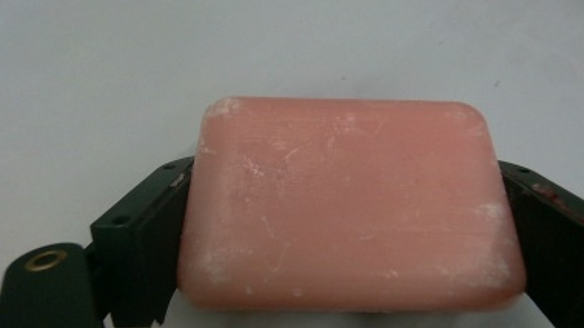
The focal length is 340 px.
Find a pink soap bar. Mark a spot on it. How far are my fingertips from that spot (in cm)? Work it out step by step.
Where the fingertips would meet: pixel (335, 179), depth: about 11.4 cm
Pink soap bar: pixel (349, 213), depth: about 7.1 cm
Ahead = object depth - fingertip depth = 7.1 - 11.4 = -4.3 cm
Right of the fingertips: about -0.1 cm
Down from the fingertips: about 0.4 cm
Total distance = sqrt(ahead^2 + right^2 + down^2) = sqrt((-4.3)^2 + (-0.1)^2 + 0.4^2) = 4.3 cm
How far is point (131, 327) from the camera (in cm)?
6.6
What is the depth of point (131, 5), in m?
0.143
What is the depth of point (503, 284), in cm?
6.7
